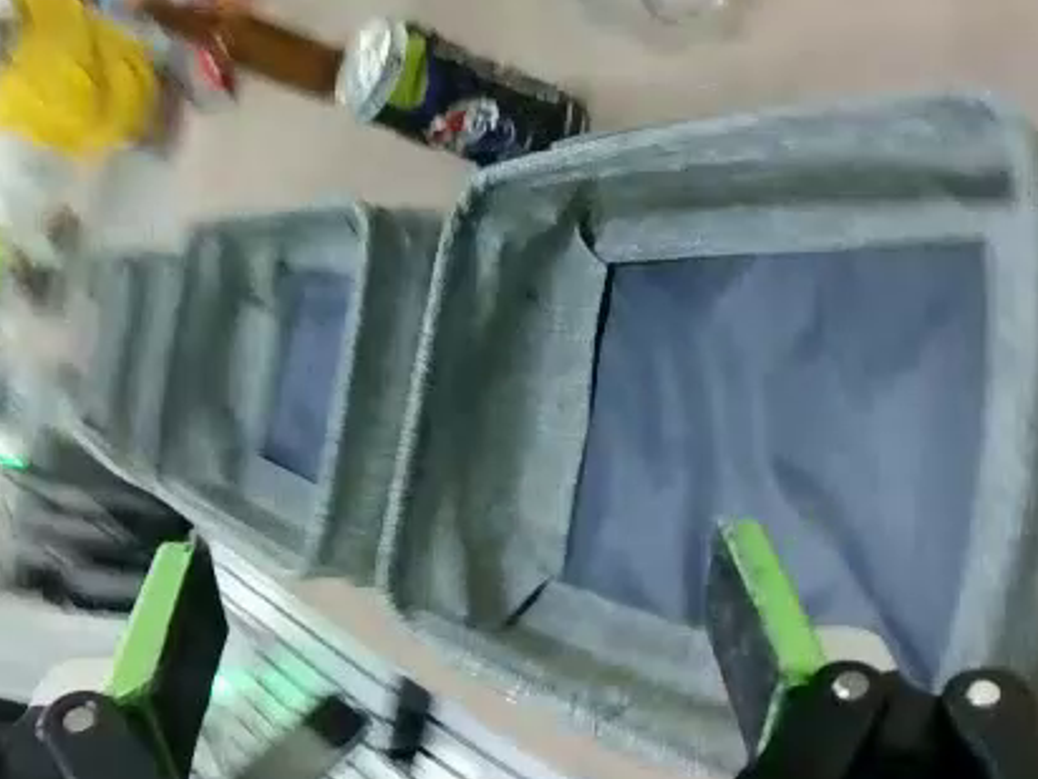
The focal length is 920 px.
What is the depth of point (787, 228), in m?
0.362
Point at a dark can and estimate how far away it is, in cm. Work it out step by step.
Location: (411, 79)
Opposite edges: (443, 149), (477, 59)
Size in the image = sqrt((477 - 443)^2 + (149 - 59)^2) = 96 px
Real size: about 5.0 cm
Depth = focal length * real size / size in the image = 920 * 5.0 / 96 = 47.9 cm
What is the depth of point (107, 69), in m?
2.397
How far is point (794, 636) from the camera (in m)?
0.103
